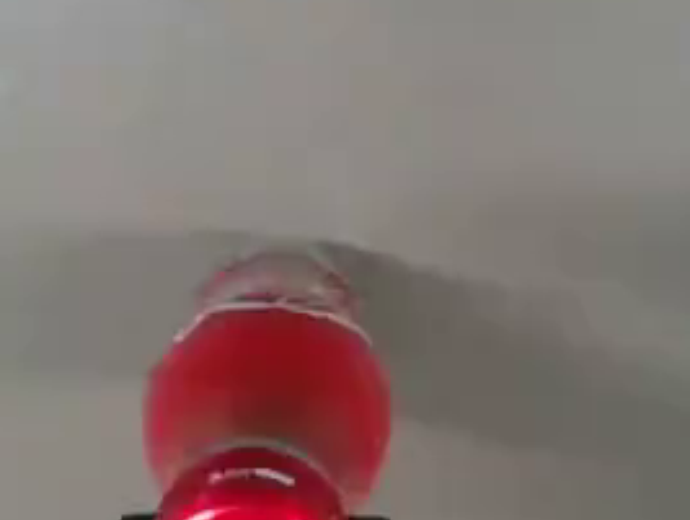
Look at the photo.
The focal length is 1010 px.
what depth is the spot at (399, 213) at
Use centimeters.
approximately 33.7 centimeters
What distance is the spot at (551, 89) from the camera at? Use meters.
approximately 0.328 meters
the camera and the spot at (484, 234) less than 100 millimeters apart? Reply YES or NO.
NO
